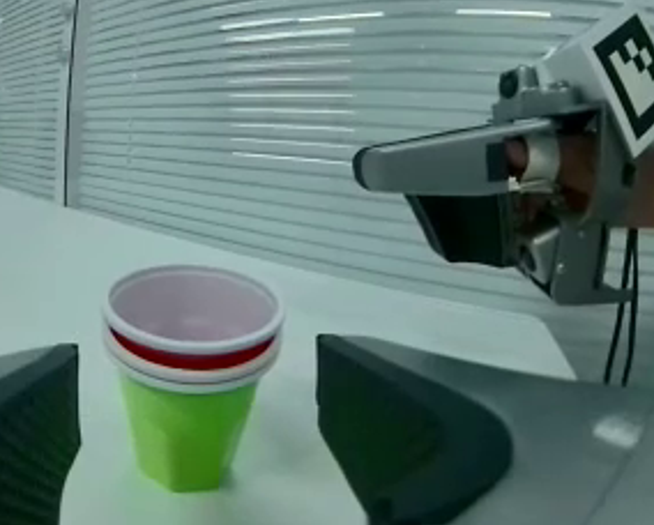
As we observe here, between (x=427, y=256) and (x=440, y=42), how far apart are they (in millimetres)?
273

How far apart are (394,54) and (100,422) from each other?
49.9 centimetres

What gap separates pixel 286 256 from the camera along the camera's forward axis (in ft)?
1.724

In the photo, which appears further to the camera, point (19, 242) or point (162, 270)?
point (19, 242)

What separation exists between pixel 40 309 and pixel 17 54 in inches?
30.59

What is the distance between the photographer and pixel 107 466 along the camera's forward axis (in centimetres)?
16.5

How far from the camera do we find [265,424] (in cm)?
23.5

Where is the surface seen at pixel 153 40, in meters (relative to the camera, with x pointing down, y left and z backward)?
(-0.386, 0.282, -0.467)

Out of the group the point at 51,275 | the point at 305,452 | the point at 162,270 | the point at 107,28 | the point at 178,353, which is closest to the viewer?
the point at 178,353

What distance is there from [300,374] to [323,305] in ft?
0.449

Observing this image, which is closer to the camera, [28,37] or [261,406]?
[261,406]

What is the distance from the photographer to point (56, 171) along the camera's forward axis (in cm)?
56.4

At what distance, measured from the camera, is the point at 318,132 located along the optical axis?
1.540 feet

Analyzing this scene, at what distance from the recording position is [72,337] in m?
0.251

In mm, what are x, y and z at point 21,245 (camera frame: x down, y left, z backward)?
(-3, 431, -376)

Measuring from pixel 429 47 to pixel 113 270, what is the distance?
19.62 inches

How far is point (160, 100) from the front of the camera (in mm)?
497

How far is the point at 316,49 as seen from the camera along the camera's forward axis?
1.426 ft

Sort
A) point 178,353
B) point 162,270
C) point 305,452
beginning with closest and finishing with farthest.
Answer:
point 178,353 < point 162,270 < point 305,452

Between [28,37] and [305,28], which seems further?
[28,37]

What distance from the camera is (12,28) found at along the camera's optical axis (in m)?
0.503

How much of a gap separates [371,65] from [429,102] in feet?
0.292

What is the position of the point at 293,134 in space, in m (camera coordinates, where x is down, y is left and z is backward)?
(-0.180, 0.041, -0.476)
